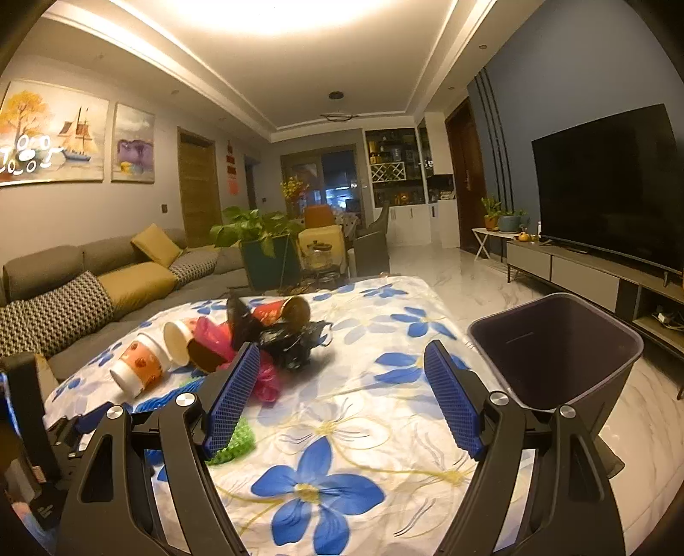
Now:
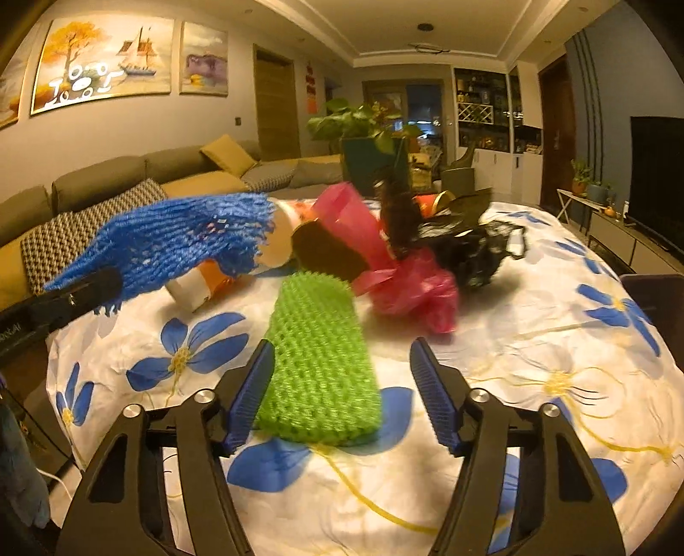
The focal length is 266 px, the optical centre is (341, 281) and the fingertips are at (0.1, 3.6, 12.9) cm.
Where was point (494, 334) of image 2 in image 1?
[301, 399]
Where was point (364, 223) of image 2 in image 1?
[224, 338]
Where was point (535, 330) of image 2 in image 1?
[325, 395]
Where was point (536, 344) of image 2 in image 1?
[322, 404]
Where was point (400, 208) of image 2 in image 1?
[244, 325]
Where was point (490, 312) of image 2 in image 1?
[305, 384]
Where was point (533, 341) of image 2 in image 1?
[321, 402]
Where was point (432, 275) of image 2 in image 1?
[260, 367]
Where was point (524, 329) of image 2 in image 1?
[320, 394]
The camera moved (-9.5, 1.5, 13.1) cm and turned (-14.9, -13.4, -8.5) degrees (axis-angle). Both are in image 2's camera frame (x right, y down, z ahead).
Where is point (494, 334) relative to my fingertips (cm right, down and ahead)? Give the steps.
Match in image 1: (301, 399)
Lens distortion: too large to triangulate
Estimated depth ≈ 15.3 cm
Right of the camera ≈ 10.2 cm
Down from the camera ≈ 3.5 cm
From the fingertips = (right, down, depth) - fingertips = (10.2, 3.5, 15.3) - (0.1, 3.6, 12.9) = (10.1, -0.1, 2.4) cm
Would the fingertips close on that exact spot? no
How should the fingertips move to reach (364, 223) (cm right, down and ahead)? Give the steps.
Match in image 1: (224, 338)
Lens distortion: too large to triangulate
Estimated depth ≈ 17.1 cm
Right of the camera = (x - centre x) × depth / focal length = (364 - 341) × 17.1 / 266 = 1.5 cm
Down from the camera = (y - centre y) × depth / focal length = (223 - 281) × 17.1 / 266 = -3.7 cm
From the fingertips = (right, down, depth) - fingertips = (1.5, -3.7, 17.1) - (0.1, 3.6, 12.9) = (1.4, -7.3, 4.2) cm
Would the fingertips close on that exact spot? no
